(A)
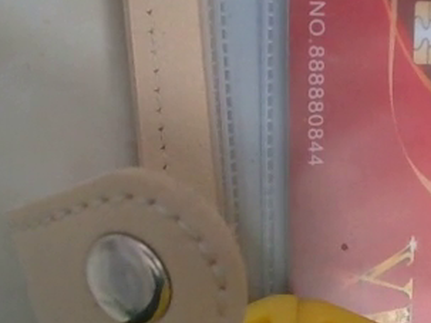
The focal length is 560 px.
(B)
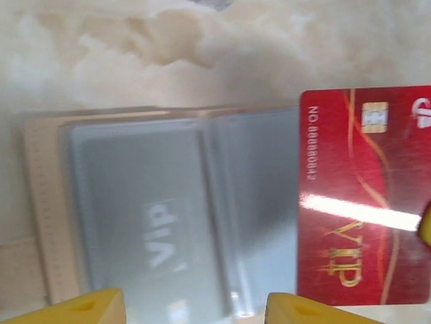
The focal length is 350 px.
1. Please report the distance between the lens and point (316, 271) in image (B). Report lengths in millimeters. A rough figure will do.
138
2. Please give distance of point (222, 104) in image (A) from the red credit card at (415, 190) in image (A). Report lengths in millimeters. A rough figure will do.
38
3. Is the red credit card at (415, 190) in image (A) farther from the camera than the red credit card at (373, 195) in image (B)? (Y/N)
N
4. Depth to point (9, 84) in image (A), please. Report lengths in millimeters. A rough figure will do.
84
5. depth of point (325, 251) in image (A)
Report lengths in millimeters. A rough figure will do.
95
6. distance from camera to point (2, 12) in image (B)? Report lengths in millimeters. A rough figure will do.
121
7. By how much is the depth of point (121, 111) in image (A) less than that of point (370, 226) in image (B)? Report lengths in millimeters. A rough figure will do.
47
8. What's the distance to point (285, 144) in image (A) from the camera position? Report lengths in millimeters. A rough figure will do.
92
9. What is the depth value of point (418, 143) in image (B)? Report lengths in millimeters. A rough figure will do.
131
